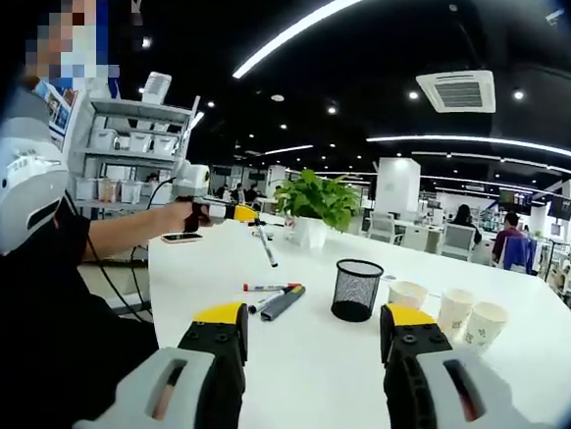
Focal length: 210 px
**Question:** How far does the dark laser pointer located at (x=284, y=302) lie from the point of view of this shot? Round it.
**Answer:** About 36 cm.

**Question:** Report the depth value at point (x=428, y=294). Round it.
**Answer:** About 42 cm.

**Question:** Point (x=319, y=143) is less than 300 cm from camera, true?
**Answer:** No.

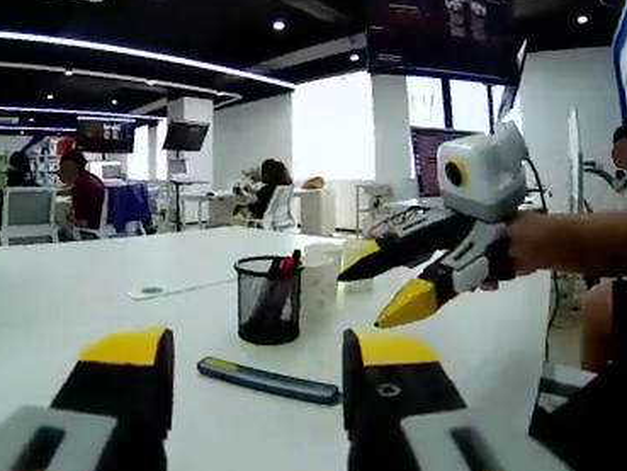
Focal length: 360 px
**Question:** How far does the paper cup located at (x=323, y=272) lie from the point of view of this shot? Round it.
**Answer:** About 51 cm.

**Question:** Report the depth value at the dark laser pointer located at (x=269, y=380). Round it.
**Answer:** About 33 cm.

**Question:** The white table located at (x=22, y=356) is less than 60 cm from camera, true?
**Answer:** Yes.

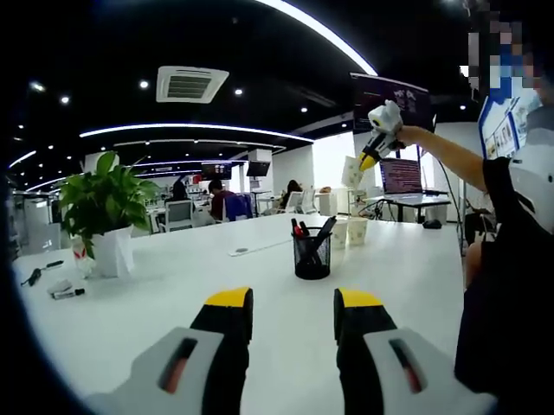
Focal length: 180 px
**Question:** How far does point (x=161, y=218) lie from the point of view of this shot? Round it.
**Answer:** About 257 cm.

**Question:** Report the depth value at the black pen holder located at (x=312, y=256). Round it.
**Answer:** About 36 cm.

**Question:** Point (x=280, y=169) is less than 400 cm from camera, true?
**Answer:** No.

